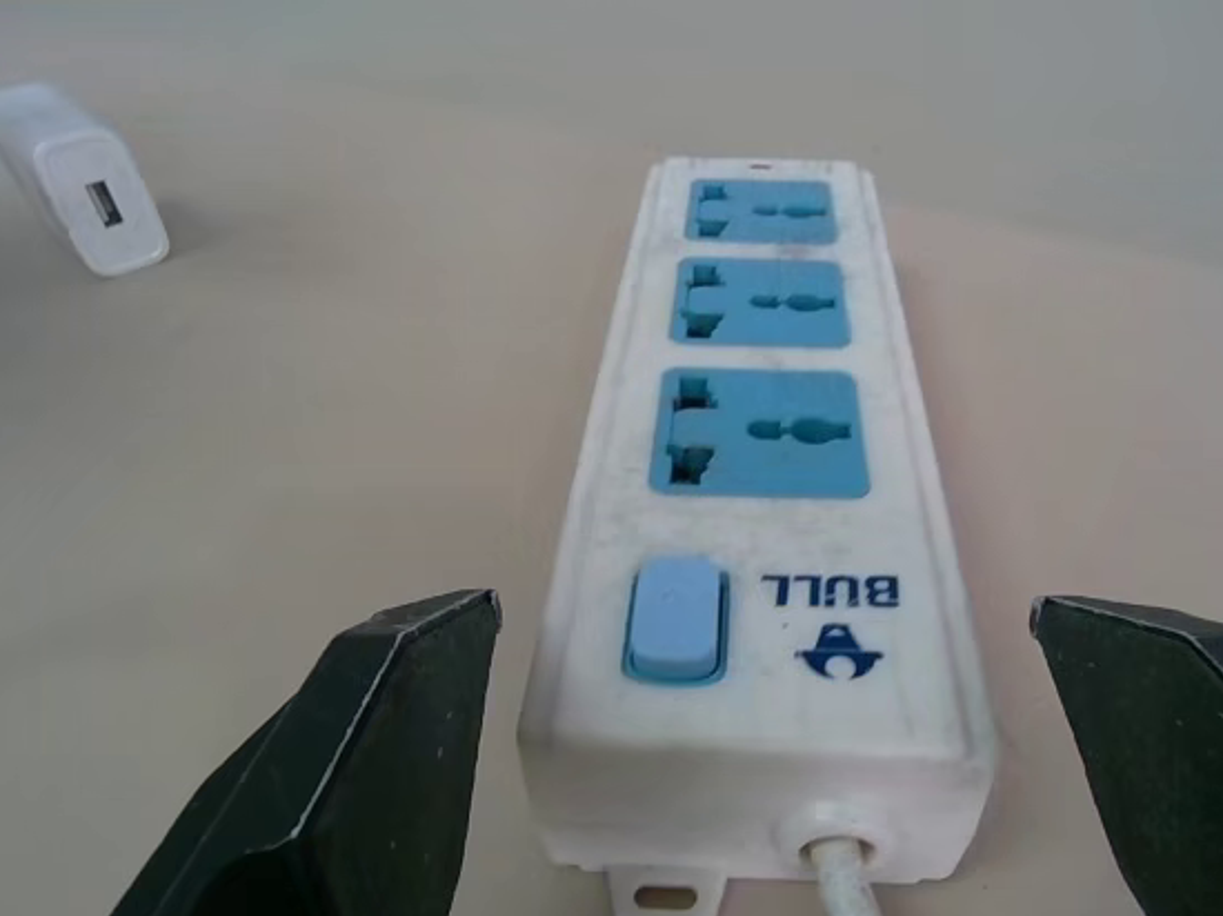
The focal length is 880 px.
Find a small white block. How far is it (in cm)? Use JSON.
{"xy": [76, 205], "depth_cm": 23.8}
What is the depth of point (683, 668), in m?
0.11
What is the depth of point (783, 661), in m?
0.12
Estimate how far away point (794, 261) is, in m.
0.19
